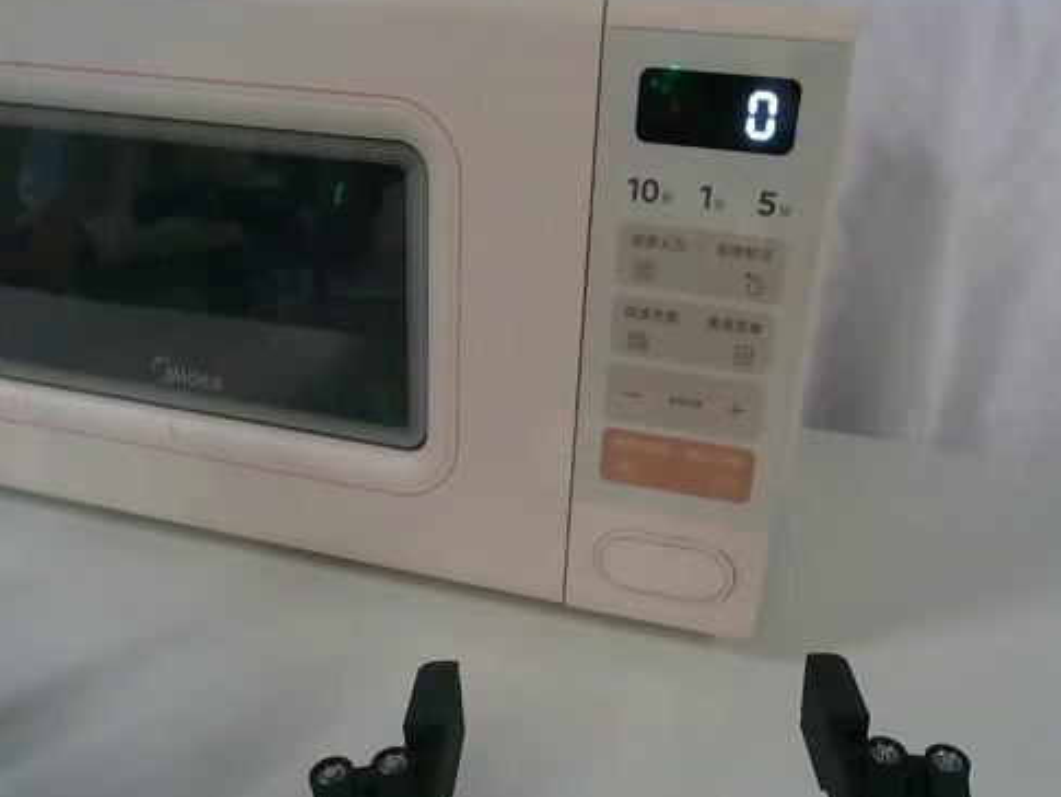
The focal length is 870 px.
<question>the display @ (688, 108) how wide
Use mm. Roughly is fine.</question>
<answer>23</answer>
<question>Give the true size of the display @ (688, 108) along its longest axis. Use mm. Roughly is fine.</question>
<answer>52</answer>
